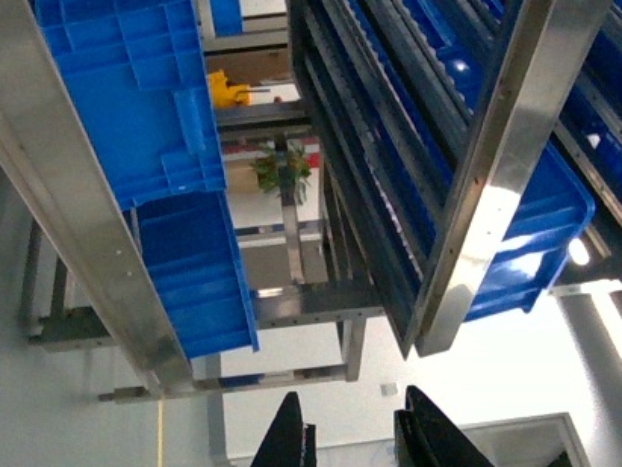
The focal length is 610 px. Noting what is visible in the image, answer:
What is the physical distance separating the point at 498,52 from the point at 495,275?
1.680ft

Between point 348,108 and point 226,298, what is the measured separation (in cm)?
58.6

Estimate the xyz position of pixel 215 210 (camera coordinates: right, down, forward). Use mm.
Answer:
(-165, -38, 1043)

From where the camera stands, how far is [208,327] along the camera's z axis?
119.7 cm

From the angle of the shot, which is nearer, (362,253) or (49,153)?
(49,153)

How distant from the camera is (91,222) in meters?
0.804

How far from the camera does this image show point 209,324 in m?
1.186

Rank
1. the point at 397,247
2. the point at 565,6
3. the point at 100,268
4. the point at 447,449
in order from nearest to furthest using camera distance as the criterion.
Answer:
the point at 447,449, the point at 565,6, the point at 100,268, the point at 397,247

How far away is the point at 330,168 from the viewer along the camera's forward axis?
61.61 inches

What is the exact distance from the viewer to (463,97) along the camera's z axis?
1059 mm

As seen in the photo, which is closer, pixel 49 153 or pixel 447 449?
pixel 447 449

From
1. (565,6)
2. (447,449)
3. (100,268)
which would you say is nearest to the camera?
(447,449)

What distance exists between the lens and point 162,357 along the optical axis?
1.180 meters

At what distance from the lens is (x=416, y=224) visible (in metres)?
1.206

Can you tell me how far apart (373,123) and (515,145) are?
0.623m

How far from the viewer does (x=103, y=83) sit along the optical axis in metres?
0.690

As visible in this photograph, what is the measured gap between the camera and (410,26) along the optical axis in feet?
3.708

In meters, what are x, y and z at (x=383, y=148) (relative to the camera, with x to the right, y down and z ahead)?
(0.156, -0.182, 1.338)

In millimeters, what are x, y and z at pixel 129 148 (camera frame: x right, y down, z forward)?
(-231, -107, 771)

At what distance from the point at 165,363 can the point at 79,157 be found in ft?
1.996

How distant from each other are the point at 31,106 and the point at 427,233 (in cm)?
76.6

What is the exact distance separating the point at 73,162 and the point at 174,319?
49.0cm
